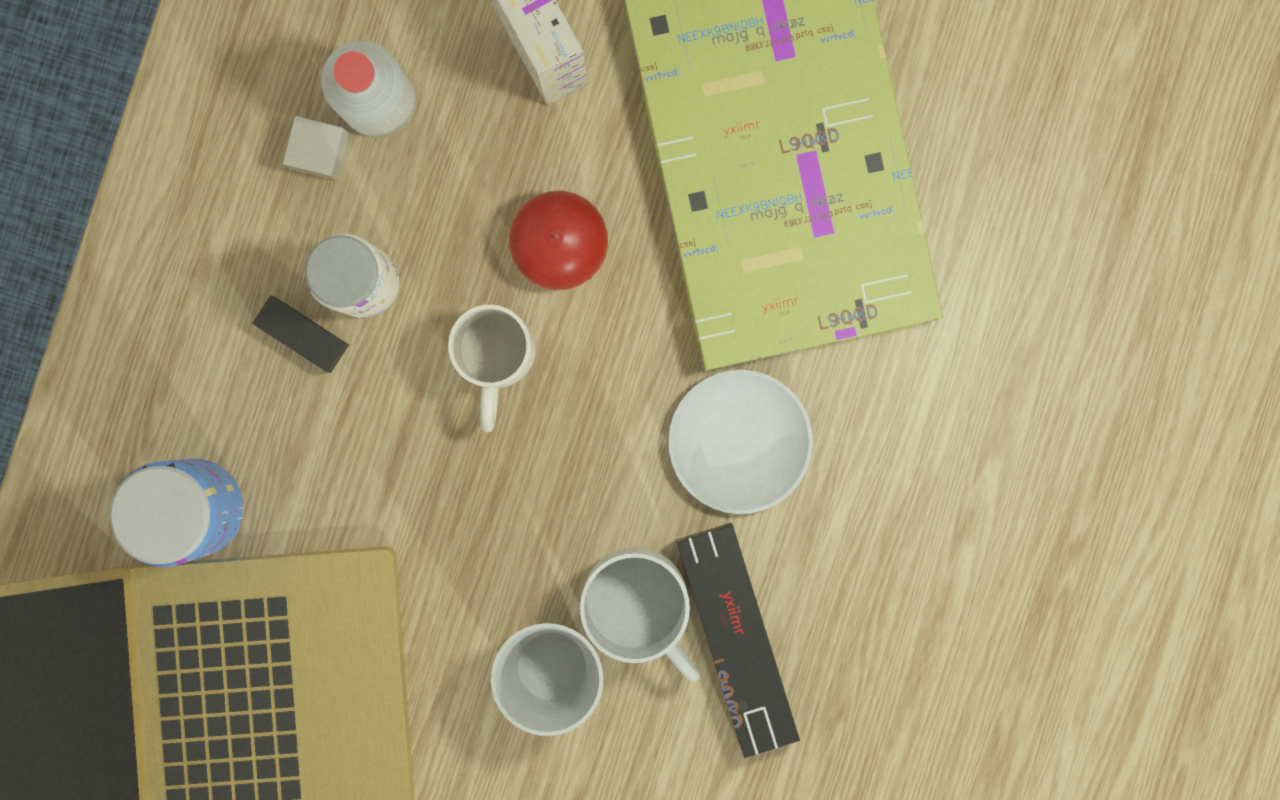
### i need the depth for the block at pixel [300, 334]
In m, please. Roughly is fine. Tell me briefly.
I'd say 1.8 metres.

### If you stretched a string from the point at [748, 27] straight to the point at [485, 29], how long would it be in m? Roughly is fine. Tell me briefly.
Close to 0.2 metres.

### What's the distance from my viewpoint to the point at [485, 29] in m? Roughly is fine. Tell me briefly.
Looks like 1.9 metres.

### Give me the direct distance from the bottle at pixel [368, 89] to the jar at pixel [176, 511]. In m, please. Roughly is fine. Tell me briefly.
Best guess: 0.4 metres.

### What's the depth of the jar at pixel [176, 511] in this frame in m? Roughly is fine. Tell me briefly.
Roughly 1.7 metres from the viewpoint.

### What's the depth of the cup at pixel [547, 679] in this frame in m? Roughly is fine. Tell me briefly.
I'd say 1.9 metres.

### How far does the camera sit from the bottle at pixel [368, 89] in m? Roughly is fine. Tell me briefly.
The bottle at pixel [368, 89] sits about 1.7 metres away.

